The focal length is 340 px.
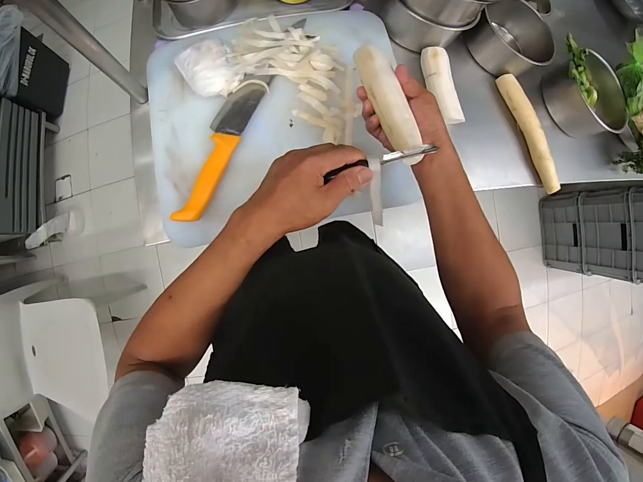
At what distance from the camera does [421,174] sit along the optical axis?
38.6 cm

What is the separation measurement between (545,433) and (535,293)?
1.578 metres

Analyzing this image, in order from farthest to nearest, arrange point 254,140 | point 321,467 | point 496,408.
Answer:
point 254,140
point 496,408
point 321,467

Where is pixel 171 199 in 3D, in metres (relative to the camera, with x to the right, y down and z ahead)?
(-0.217, -0.064, 0.456)

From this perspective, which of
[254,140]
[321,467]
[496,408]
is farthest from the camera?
[254,140]

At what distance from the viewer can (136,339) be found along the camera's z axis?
318 mm

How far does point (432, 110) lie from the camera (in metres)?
0.370

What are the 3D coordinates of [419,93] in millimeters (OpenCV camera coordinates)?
(119, -183, 376)

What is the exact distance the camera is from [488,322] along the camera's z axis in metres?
0.332

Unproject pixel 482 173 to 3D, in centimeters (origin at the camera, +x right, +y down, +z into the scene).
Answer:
(27.5, -12.0, 52.5)

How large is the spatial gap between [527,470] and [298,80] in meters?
0.519

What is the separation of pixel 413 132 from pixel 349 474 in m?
0.339

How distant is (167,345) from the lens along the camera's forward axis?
0.314 metres

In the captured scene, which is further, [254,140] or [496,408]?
[254,140]

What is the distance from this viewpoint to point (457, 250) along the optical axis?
35.8 cm

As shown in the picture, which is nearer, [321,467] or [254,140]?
[321,467]

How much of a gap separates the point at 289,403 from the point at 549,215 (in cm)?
161.5

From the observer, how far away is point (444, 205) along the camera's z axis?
0.362 m

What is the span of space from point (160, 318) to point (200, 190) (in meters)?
0.190

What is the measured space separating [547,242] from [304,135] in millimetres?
1434

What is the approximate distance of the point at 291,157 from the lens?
1.092 feet

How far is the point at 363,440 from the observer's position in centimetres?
16.7
